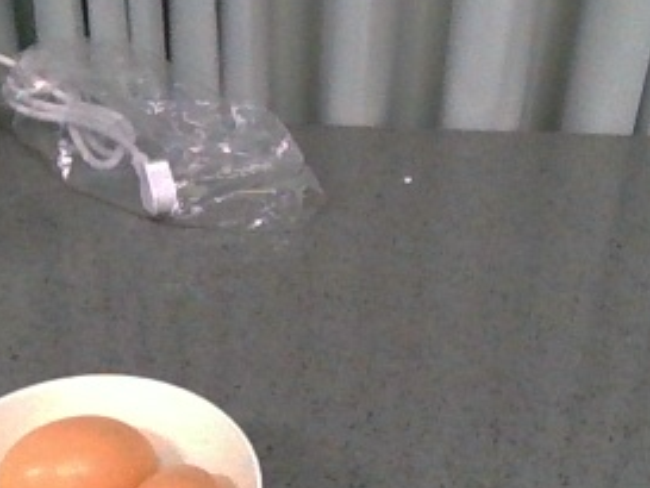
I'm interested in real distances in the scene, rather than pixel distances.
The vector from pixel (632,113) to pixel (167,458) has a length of 19.3 inches.
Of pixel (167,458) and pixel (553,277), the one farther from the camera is pixel (553,277).
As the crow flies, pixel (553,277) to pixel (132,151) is 10.5 inches.
